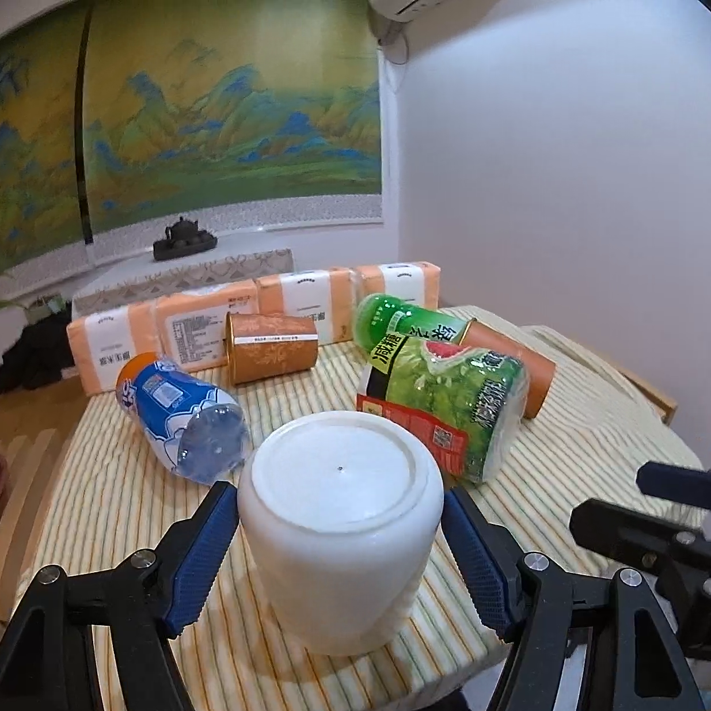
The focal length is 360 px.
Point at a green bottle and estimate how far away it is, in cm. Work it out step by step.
Position in the image: (381, 312)
Edge pixels: (353, 324), (447, 314)
Apparent size = √((447 − 353)² + (324 − 314)²) = 95 px
Real size ≈ 9.8 cm
Distance from the camera = focal length × real size / apparent size = 360 × 9.8 / 95 = 37.1 cm
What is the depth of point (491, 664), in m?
0.14
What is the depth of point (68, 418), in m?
0.83
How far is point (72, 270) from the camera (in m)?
1.28
